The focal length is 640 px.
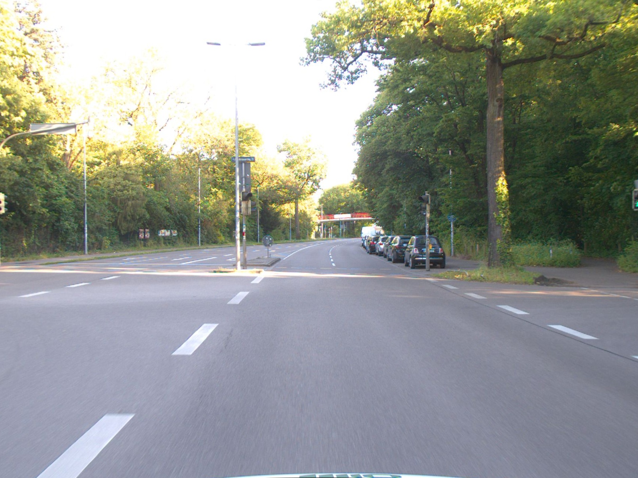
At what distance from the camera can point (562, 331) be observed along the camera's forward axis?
10573mm

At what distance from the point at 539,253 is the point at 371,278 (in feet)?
37.2

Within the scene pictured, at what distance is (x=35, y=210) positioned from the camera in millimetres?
35245

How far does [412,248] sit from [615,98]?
11.4 meters

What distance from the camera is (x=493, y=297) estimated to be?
619 inches

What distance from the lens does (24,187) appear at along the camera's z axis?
3341 cm

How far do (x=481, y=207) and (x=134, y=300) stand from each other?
26.8 metres

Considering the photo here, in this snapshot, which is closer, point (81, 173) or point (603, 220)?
point (603, 220)

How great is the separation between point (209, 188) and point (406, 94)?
47.0 meters

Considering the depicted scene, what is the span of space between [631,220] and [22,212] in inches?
1342

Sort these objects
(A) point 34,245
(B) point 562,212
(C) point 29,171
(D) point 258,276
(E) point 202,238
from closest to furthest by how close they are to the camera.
(D) point 258,276
(C) point 29,171
(A) point 34,245
(B) point 562,212
(E) point 202,238

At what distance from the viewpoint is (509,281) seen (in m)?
20.9

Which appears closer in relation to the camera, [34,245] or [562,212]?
[34,245]

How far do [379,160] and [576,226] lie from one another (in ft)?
57.1

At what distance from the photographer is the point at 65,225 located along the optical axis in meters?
40.2

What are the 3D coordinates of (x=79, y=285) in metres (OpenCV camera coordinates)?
(-6.86, 1.26, 18.40)

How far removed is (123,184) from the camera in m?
47.4

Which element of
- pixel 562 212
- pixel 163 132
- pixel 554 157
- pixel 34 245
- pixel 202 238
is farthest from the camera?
pixel 202 238

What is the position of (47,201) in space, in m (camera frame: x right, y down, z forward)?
(-17.09, -2.24, 40.49)

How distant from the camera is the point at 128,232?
5487cm

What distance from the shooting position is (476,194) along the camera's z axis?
3885cm

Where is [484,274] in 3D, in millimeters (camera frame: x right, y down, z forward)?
(5673, 1171, 22083)

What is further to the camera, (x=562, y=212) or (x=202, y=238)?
(x=202, y=238)
